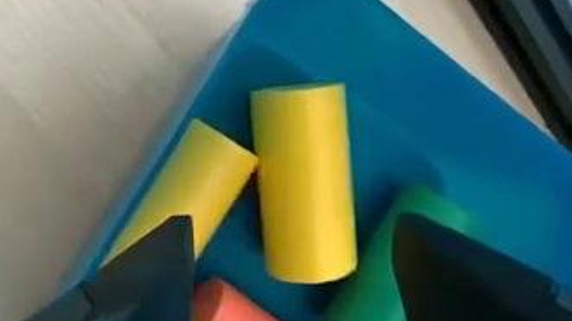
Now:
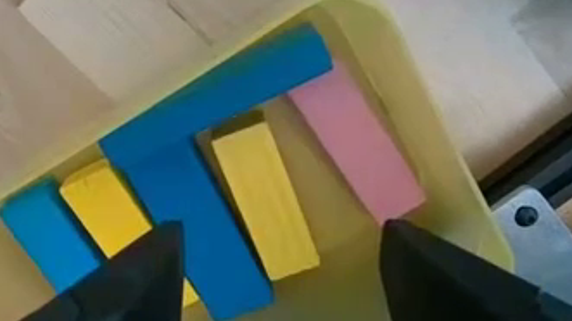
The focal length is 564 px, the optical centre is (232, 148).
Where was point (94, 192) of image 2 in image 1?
out of view
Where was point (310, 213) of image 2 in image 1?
out of view
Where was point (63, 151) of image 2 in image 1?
out of view
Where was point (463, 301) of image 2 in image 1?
on the gripper
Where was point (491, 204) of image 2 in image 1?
out of view
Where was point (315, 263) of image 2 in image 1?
out of view
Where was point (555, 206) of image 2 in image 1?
out of view
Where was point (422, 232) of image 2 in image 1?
on the gripper
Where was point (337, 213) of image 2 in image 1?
out of view
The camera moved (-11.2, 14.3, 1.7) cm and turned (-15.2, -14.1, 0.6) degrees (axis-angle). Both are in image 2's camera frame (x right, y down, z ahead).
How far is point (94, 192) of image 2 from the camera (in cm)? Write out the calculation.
Match in image 1: out of view, so can't triangulate
Estimated depth ~ 23.4 cm
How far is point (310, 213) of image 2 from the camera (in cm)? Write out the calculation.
Match in image 1: out of view, so can't triangulate
Estimated depth ~ 25.2 cm
